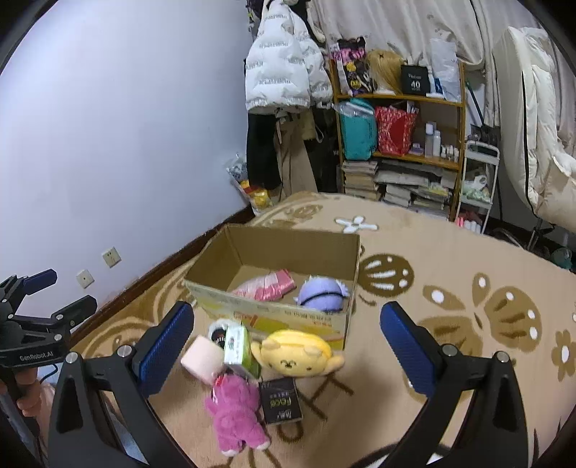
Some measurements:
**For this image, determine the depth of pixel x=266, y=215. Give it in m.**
About 0.690 meters

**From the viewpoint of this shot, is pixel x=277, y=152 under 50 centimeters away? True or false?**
False

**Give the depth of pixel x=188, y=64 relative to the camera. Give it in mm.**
About 886 millimeters

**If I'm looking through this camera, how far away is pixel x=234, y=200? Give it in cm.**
About 145.2 centimeters

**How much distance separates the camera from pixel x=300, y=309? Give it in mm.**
About 242 millimeters

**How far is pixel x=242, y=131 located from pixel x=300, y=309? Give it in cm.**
About 136.7 centimeters

